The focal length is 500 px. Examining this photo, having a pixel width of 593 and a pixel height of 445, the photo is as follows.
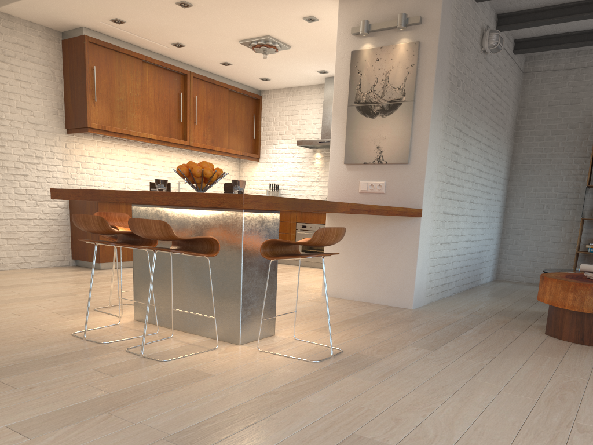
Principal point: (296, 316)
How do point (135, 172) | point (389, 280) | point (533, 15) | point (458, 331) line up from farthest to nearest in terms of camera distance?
point (135, 172), point (533, 15), point (389, 280), point (458, 331)

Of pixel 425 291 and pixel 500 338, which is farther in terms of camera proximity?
pixel 425 291

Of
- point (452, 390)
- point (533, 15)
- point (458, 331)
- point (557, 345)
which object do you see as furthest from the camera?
point (533, 15)

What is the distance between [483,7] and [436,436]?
16.0 feet

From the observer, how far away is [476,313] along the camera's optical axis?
4.65m

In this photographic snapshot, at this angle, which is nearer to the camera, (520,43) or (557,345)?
(557,345)

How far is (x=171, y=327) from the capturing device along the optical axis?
352 centimetres

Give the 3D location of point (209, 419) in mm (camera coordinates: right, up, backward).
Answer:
(-354, -419, -2053)

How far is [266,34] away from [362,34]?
1.73 m

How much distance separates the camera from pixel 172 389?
2368 millimetres

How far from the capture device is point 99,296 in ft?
15.0

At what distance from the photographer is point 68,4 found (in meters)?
5.20

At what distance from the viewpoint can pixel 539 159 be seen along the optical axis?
22.7 feet

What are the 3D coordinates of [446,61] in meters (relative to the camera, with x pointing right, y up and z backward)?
(1.32, 2.25, -4.45)

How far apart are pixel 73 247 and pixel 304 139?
398cm

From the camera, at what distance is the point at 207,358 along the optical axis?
9.46 ft

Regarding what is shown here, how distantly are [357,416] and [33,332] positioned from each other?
226 cm

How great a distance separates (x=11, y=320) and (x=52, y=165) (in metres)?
3.41

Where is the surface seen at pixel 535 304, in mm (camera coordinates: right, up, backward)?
(2537, 129, -5349)

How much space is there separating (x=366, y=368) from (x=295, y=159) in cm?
627

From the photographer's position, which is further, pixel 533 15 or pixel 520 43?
pixel 520 43

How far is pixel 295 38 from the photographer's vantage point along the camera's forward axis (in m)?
5.89

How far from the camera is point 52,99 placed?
6090mm
